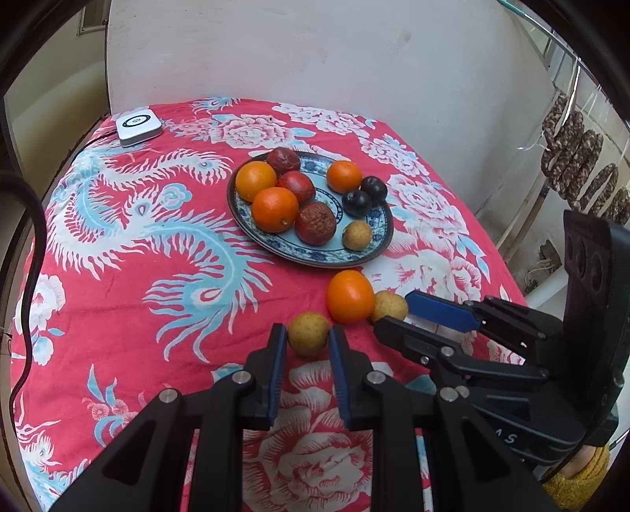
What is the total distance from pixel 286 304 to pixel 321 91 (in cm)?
41.1

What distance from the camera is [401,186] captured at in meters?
0.286

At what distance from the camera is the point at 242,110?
309mm

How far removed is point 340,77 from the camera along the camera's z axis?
0.339 metres

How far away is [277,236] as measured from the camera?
18.0 centimetres

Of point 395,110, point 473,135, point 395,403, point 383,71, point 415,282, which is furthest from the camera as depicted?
point 473,135

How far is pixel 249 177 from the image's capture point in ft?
0.562

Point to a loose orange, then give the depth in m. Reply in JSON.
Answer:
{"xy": [349, 296], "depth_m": 0.140}

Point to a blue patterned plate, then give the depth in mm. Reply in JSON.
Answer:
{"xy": [315, 262], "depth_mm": 163}

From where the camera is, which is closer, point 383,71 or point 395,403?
point 395,403

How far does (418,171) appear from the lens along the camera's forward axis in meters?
0.340

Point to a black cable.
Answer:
[40,238]

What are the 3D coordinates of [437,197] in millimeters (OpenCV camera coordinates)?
(195, -107, 304)

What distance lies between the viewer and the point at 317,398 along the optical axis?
4.90 inches

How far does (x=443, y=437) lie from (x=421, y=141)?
0.657 meters

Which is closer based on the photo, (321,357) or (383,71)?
(321,357)

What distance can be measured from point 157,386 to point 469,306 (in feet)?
0.670

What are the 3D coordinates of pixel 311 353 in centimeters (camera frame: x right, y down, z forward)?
(0.4, 4.4, 12.3)

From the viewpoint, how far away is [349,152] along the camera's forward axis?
30.5cm

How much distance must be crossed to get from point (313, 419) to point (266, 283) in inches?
3.60
